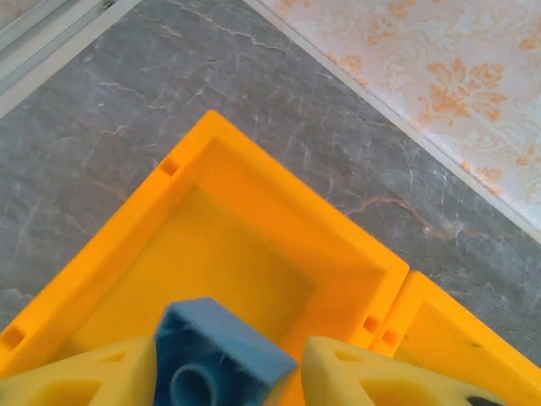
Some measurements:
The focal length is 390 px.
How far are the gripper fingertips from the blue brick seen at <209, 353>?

0.5 centimeters

